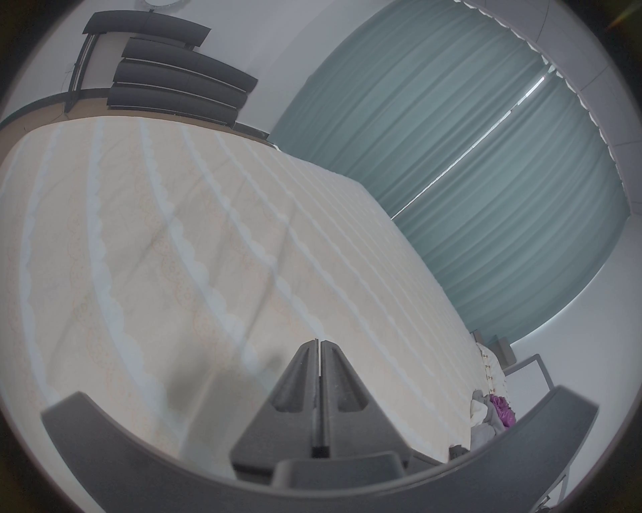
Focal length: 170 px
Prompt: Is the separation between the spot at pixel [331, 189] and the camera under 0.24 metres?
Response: No

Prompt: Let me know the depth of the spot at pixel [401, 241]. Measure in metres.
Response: Approx. 0.857 metres

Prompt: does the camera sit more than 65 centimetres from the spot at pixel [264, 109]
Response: Yes

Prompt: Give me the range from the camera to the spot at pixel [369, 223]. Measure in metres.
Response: Approx. 0.603 metres

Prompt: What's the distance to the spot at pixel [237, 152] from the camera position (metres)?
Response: Approx. 0.299 metres

